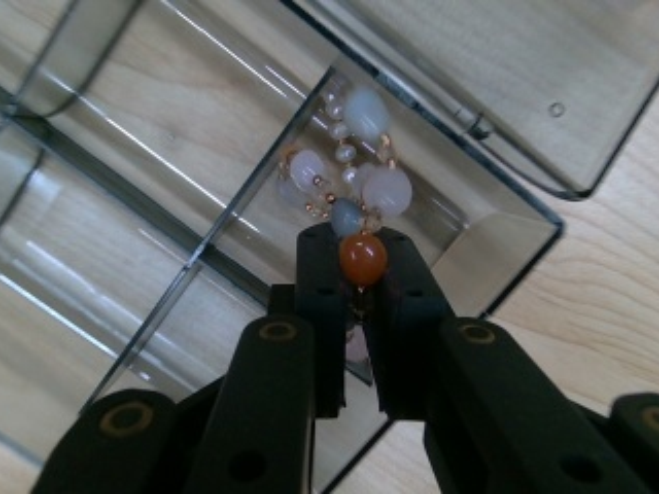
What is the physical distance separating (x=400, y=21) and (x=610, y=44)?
0.062 metres

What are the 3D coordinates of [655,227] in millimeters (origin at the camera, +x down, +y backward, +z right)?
(-6, -144, 103)

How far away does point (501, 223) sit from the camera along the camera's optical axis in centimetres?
12.6

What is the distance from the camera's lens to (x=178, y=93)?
0.133 metres

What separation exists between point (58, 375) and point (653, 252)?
7.95 inches

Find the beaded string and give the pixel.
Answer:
(351, 180)

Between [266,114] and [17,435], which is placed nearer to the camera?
[266,114]

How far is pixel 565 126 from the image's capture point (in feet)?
0.451

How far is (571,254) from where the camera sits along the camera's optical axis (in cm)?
14.5

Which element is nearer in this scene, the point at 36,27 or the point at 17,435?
the point at 36,27

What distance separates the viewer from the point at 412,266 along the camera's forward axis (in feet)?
0.298

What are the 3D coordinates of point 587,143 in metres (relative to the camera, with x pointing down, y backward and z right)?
(-0.032, -0.139, 0.079)

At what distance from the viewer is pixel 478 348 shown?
0.224ft

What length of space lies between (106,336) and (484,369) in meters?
0.129

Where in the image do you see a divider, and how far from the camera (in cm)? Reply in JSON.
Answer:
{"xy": [229, 221], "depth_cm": 14.1}

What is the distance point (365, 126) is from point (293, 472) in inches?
4.00

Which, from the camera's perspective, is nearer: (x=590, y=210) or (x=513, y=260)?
(x=513, y=260)

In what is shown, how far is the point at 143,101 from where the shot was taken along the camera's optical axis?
5.23 inches

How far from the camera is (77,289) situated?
0.145 m
